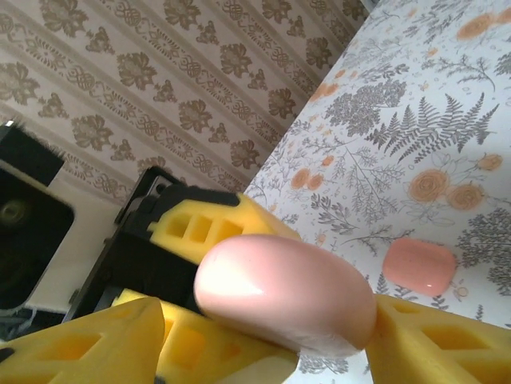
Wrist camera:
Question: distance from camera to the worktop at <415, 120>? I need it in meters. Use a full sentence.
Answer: In camera coordinates, the worktop at <415, 120> has a depth of 0.389 m.

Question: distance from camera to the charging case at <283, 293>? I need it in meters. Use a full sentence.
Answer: In camera coordinates, the charging case at <283, 293> has a depth of 0.066 m.

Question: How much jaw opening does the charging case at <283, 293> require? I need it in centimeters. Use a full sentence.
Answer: The real width of the charging case at <283, 293> is roughly 2.6 cm.

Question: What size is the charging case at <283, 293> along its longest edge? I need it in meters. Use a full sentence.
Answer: In real life, the charging case at <283, 293> is about 0.044 m long.

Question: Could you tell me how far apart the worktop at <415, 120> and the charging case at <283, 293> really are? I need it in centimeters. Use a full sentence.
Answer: The segment joining the worktop at <415, 120> and the charging case at <283, 293> has a length of 39.3 cm.

